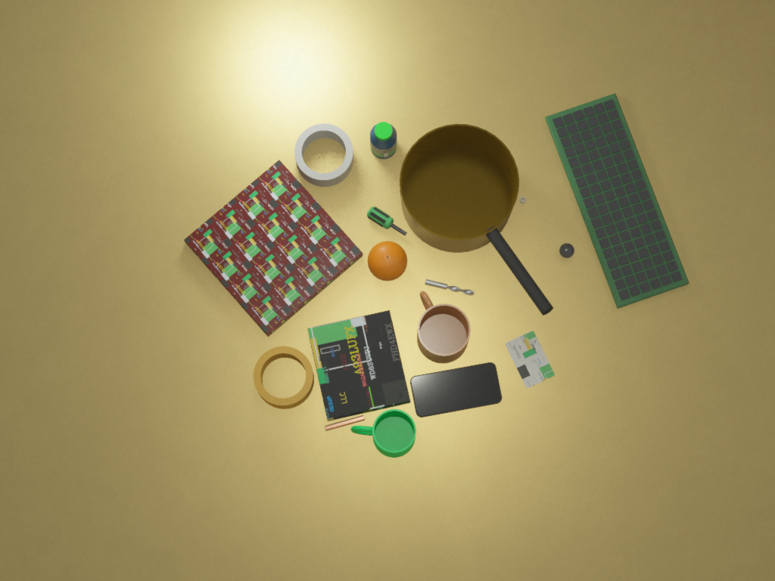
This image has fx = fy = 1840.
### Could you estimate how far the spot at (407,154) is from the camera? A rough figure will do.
About 10 ft.

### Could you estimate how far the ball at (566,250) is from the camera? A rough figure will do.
The ball at (566,250) sits about 10 ft away.

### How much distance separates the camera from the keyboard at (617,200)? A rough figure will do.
Close to 10 ft.

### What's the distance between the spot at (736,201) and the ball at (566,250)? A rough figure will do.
Just about 1 ft.

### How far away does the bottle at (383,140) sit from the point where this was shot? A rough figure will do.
It's about 10 ft away.

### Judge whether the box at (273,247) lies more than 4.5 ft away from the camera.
yes

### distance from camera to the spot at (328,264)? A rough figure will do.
Depth: 10 ft.

